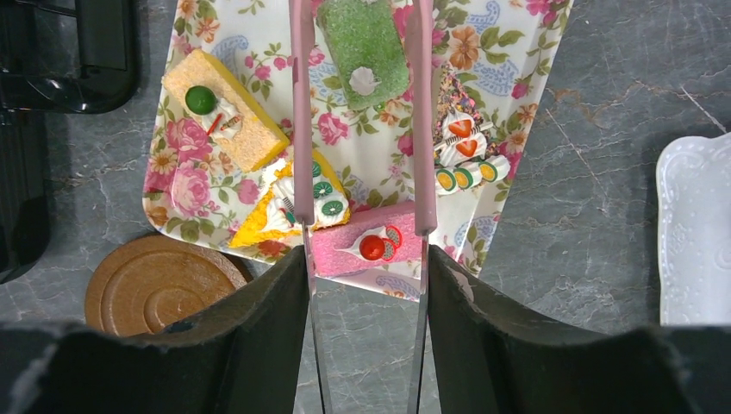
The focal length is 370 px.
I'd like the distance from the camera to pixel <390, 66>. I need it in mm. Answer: About 185 millimeters.
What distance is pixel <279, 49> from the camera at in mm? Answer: About 221 millimeters.
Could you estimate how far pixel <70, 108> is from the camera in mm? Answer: About 198 millimeters.
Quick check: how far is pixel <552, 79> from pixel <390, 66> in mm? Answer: About 117 millimeters.
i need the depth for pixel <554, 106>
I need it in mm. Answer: About 238 millimeters.
